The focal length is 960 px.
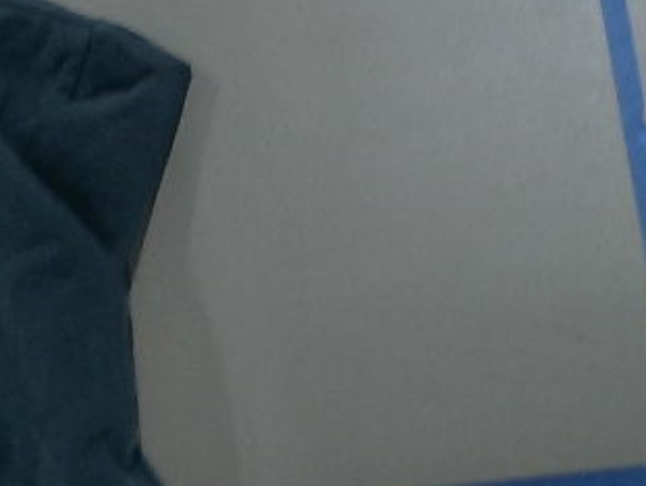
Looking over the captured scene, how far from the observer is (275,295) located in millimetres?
373

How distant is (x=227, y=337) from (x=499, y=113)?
0.137 metres

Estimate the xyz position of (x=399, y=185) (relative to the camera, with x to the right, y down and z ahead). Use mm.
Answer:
(30, -22, 372)

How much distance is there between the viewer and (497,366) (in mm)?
347

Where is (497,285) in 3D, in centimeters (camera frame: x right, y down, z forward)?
(6.5, 1.6, 35.4)

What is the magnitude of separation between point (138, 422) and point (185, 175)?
0.099 m

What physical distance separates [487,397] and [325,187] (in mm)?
103

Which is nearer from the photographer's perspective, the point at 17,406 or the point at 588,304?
the point at 588,304

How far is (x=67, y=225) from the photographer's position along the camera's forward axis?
374 millimetres

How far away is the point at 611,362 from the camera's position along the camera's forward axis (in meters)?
0.339

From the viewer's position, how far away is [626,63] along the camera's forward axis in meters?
0.365

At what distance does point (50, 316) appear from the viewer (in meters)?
0.372

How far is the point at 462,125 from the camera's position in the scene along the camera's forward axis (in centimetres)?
37.3

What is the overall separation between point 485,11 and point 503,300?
0.390 feet

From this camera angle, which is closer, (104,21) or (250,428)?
(250,428)

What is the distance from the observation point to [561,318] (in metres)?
0.346

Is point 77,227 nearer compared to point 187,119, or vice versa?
point 77,227

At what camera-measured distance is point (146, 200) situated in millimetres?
385

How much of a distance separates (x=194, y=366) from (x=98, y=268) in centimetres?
5.2

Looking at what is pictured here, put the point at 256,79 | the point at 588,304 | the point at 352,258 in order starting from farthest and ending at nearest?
the point at 256,79
the point at 352,258
the point at 588,304

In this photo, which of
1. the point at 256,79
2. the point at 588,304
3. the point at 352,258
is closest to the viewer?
the point at 588,304

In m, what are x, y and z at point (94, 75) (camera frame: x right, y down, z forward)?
(-0.095, -0.070, 0.406)

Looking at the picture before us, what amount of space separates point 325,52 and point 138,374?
14.8 cm
